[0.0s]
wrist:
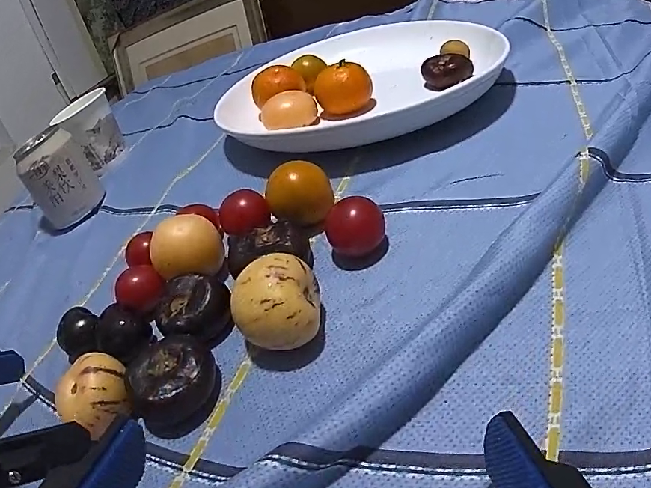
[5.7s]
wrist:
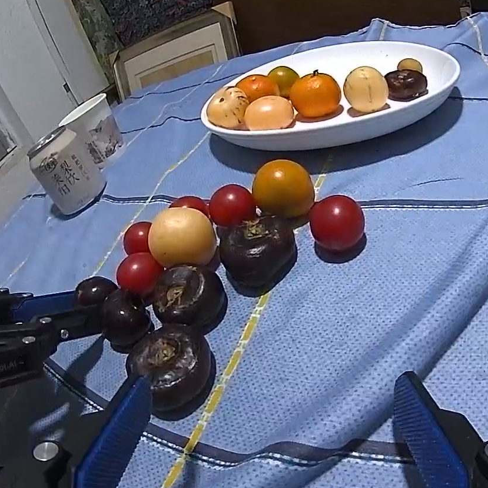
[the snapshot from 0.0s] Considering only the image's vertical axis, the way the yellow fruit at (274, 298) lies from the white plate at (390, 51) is down.
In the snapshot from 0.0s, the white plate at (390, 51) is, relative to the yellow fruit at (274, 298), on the right.
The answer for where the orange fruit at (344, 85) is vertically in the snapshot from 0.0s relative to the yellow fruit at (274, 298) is up.
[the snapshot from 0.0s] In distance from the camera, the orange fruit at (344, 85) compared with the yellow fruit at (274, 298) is farther.
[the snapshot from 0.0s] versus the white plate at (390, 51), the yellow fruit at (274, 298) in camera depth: closer
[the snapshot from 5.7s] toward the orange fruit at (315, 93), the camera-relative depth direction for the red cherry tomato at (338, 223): farther
